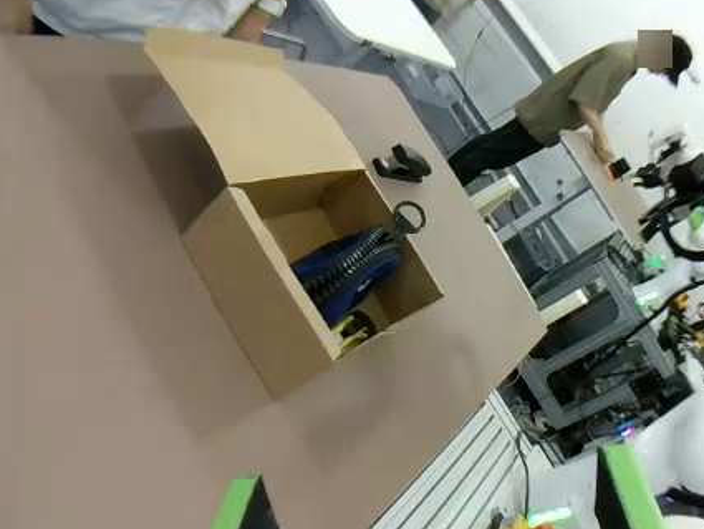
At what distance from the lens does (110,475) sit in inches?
15.44

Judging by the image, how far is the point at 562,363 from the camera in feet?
8.193

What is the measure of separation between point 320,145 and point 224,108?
0.131 meters

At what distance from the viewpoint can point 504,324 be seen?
38.52 inches

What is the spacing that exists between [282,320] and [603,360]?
2.398 metres

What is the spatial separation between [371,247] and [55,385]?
0.328m

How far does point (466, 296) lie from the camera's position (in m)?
0.931

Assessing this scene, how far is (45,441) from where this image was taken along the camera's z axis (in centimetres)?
37.0

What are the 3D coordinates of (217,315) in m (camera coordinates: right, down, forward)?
(-0.126, 0.047, 0.551)

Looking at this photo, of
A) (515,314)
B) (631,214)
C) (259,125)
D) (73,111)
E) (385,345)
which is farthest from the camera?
(631,214)

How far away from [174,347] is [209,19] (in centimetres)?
49.6

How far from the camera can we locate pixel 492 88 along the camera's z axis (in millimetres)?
4067

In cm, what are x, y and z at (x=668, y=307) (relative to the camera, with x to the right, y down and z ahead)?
(141.0, 18.1, 242.3)

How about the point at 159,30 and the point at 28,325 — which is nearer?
the point at 28,325

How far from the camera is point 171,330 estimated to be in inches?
19.82

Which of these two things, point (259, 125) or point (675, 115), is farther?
point (675, 115)

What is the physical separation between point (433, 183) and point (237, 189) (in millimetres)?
594

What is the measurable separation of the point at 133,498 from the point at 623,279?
2319 millimetres

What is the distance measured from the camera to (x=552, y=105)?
249.4 cm

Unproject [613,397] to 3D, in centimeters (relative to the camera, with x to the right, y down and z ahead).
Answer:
(118.7, 60.0, 251.0)

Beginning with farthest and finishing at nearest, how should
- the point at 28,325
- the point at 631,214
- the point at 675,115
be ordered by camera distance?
the point at 675,115 → the point at 631,214 → the point at 28,325

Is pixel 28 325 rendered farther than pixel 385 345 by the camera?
No

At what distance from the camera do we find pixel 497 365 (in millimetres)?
885
